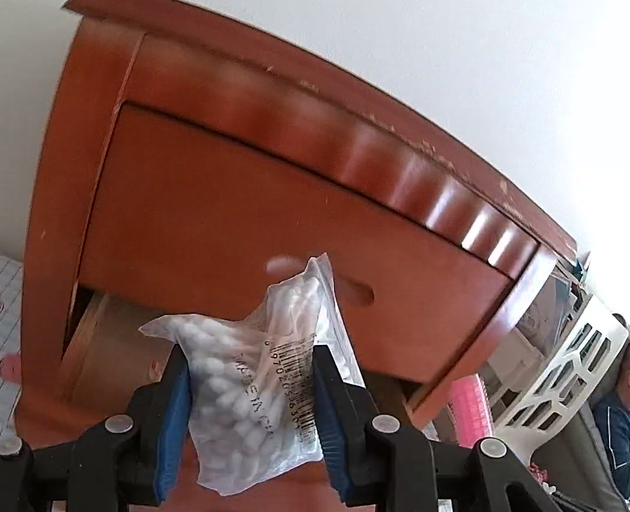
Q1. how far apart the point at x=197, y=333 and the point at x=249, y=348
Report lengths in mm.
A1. around 16mm

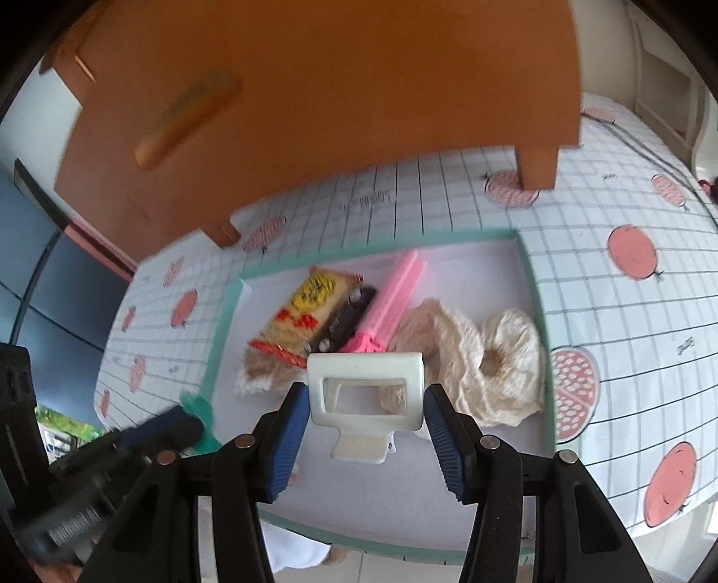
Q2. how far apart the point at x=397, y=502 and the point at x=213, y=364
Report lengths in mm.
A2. around 214mm

